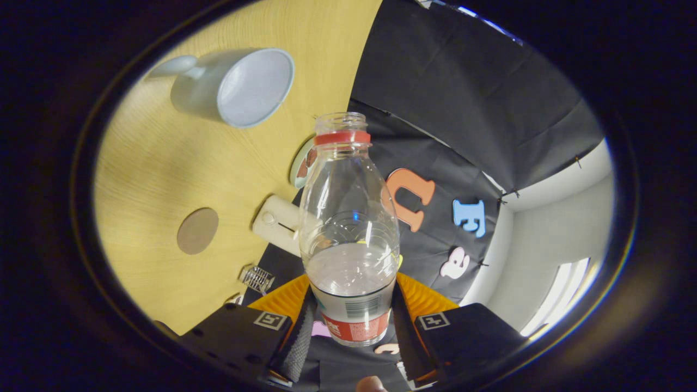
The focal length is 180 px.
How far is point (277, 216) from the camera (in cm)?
44.1
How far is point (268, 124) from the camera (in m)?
0.309
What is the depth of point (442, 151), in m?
1.054
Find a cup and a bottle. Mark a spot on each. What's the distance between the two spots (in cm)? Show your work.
Cup: at (240, 101), depth: about 9.8 cm
Bottle: at (349, 227), depth: about 9.0 cm
Offset in the image plane: about 14.0 cm
Depth offset = 9.8 - 9.0 = 0.8 cm
Distance = sqrt(offset in the image plane^2 + depth offset^2) = sqrt(14.0^2 + 0.8^2) = 14.0 cm
